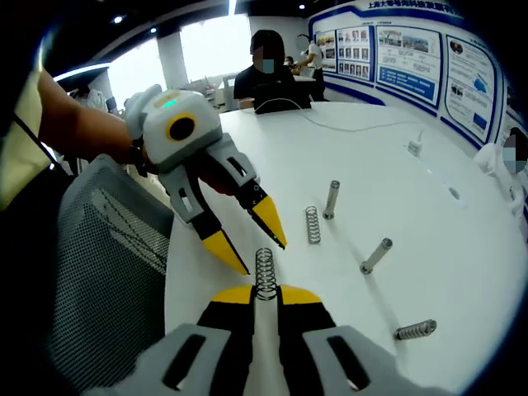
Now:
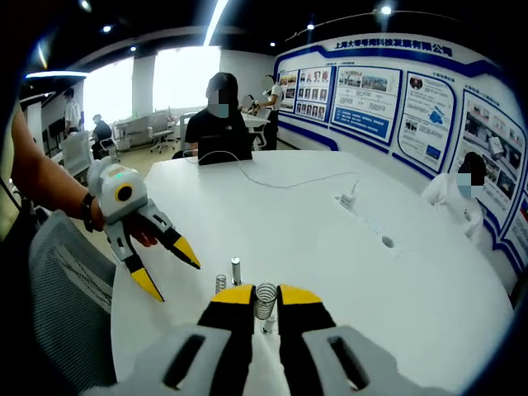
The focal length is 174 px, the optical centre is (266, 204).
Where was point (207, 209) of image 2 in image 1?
[278, 149]
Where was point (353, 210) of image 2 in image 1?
[420, 158]
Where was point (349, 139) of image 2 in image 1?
[397, 99]
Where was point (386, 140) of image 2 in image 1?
[434, 103]
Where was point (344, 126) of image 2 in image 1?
[390, 86]
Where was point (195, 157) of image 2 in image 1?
[250, 109]
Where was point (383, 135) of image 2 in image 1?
[430, 97]
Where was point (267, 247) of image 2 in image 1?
[351, 183]
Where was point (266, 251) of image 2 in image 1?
[351, 186]
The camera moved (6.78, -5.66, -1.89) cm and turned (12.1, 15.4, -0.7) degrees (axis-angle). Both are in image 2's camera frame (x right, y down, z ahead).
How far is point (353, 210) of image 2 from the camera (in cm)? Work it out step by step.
Match in image 1: (420, 158)
Lens distortion: too large to triangulate
Estimated depth: about 46.3 cm
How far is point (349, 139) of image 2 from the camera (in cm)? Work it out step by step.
Match in image 1: (397, 99)
Lens distortion: too large to triangulate
Estimated depth: about 233.9 cm
